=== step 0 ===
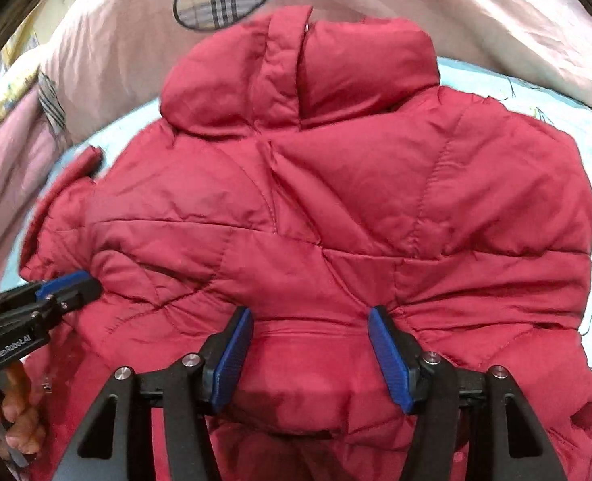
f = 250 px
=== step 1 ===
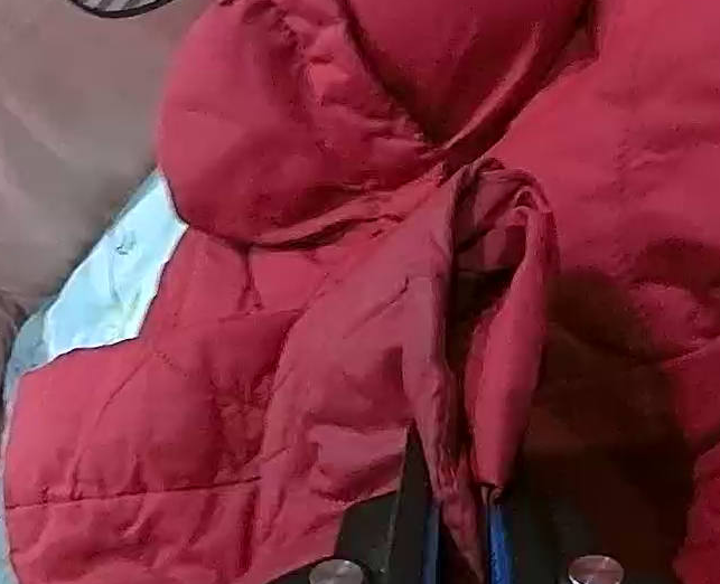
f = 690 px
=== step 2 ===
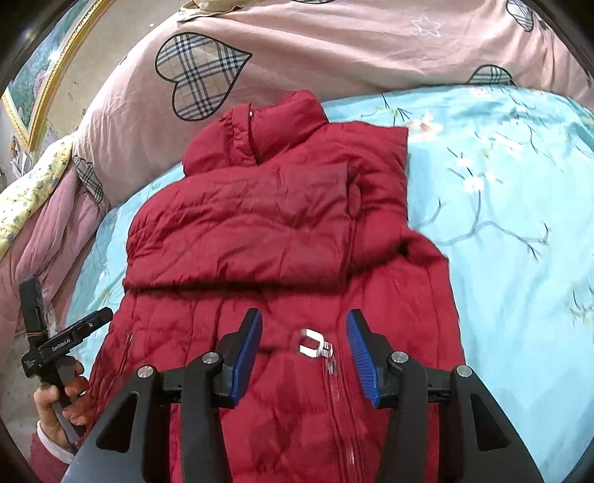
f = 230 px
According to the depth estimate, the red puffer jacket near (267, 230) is 20 cm from the camera.
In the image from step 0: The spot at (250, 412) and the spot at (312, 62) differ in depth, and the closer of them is the spot at (250, 412).
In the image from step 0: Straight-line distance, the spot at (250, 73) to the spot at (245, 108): 3 cm.
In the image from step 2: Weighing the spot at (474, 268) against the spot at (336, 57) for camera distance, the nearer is the spot at (474, 268).
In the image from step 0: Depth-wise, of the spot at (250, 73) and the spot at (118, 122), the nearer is the spot at (250, 73).
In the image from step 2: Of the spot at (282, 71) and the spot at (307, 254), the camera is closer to the spot at (307, 254).
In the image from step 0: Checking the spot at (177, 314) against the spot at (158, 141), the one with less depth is the spot at (177, 314).
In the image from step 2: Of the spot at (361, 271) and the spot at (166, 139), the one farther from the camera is the spot at (166, 139).
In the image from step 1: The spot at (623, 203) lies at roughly 13 cm from the camera.
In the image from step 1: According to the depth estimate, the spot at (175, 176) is 32 cm from the camera.
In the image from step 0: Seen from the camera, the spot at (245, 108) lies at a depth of 18 cm.
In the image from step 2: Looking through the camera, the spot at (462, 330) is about 14 cm away.
